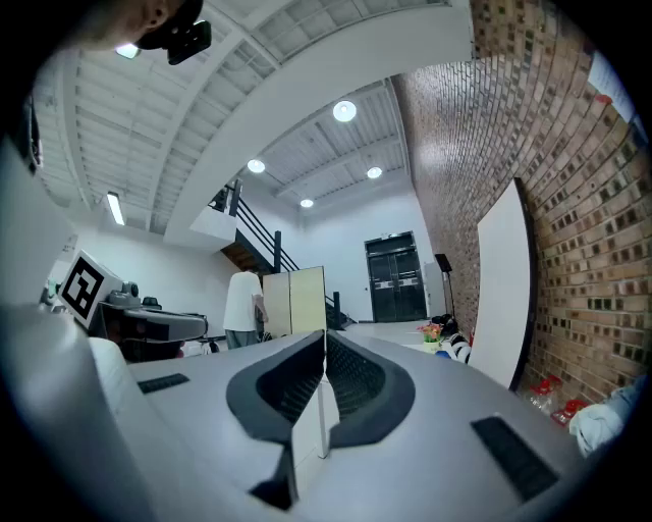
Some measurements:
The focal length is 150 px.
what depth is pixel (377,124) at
~384.0 centimeters
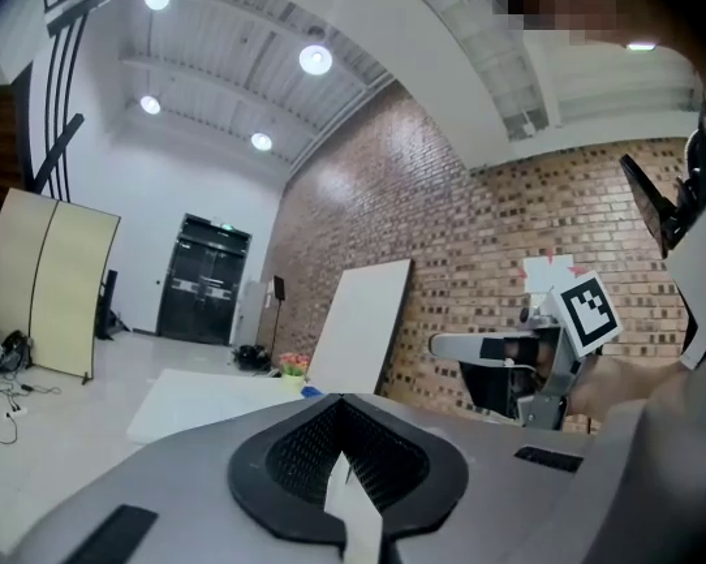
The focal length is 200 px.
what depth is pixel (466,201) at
~141.2 centimeters
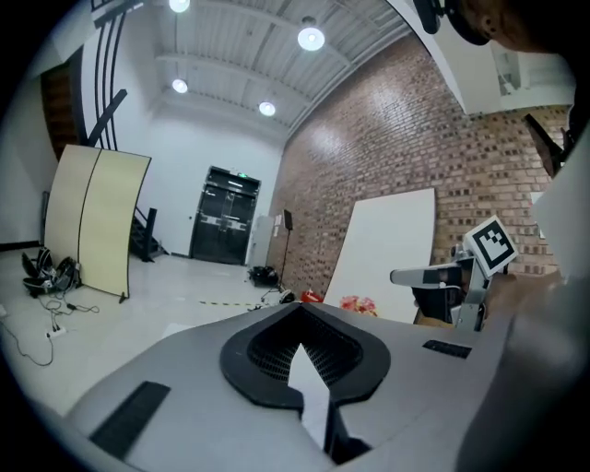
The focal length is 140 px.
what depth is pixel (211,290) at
~222.5 centimeters
